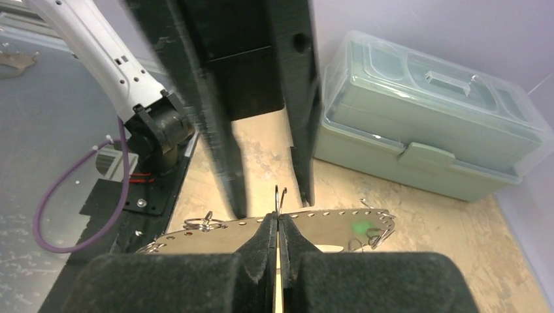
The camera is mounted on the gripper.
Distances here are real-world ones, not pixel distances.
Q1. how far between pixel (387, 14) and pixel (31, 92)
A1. ~72.0 centimetres

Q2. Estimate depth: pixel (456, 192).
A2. ~61.3 centimetres

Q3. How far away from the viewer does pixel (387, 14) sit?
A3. ~57.3 centimetres

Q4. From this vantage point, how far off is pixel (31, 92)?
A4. ~54.2 centimetres

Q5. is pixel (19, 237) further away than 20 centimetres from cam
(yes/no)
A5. Yes

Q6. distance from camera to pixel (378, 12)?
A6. ~57.2 centimetres

